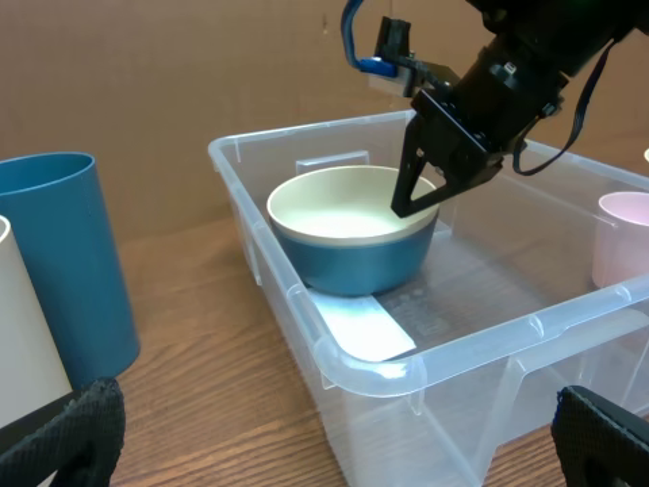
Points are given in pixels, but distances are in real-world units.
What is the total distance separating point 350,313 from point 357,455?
189 millimetres

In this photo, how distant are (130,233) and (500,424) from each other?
516 mm

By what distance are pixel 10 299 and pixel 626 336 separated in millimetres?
317

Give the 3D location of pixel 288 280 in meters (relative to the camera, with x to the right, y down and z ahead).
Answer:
(-0.018, 0.019, 0.224)

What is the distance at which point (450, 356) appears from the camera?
0.17 m

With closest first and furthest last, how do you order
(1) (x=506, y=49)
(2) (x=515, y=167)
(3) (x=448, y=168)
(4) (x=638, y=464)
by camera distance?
(4) (x=638, y=464)
(1) (x=506, y=49)
(3) (x=448, y=168)
(2) (x=515, y=167)

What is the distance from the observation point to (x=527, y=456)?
26.6 cm

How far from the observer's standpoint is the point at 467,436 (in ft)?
0.71

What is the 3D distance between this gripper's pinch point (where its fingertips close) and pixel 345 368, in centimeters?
7.5

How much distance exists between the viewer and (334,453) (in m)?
0.28

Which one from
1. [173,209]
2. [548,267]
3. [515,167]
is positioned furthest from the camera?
[173,209]

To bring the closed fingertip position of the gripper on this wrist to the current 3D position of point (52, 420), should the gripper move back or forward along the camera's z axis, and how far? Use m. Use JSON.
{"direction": "back", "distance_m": 0.021}

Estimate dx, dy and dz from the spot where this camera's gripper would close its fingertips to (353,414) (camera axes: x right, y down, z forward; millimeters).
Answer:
(10, 43, 102)

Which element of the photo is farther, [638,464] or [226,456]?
[226,456]

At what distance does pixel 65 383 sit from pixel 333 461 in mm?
174

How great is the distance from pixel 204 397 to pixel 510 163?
344mm

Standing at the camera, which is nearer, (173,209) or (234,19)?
(234,19)

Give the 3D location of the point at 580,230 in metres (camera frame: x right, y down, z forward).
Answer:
(0.214, -0.011, 0.356)

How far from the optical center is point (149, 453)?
29.3 cm

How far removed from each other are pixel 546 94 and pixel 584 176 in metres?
0.11

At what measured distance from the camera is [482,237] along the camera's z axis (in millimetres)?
482

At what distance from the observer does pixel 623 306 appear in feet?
0.61

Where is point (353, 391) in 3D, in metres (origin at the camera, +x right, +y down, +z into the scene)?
(0.011, 0.056, 0.165)

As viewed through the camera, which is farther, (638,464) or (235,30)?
(235,30)

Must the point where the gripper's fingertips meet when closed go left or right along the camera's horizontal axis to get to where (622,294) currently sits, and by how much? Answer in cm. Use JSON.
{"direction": "right", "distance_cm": 13.1}

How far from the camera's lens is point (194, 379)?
35.1cm

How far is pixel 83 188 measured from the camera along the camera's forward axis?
12.12 inches
